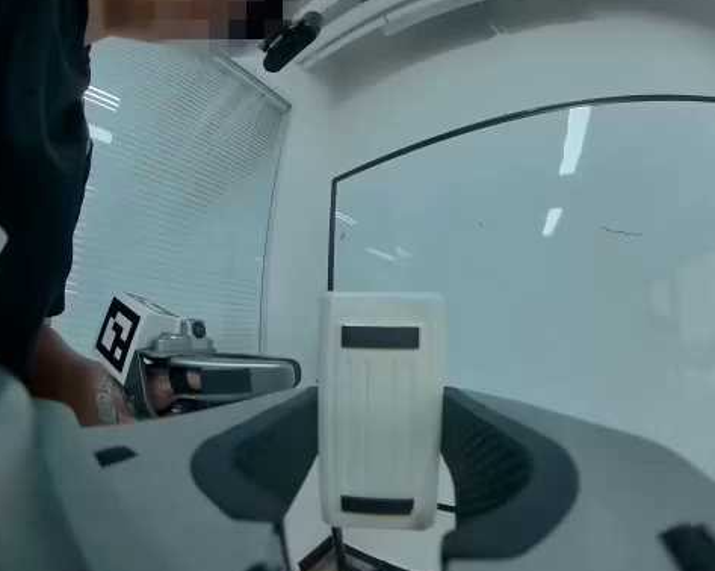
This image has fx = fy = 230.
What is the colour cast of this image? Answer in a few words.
Cool, bluish-green tint
Estimate depth: the eraser located at (380, 405). [centimetres]
9.8 centimetres
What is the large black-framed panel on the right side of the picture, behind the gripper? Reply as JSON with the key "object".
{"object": "whiteboard"}
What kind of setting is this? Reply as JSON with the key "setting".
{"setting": "indoor room"}
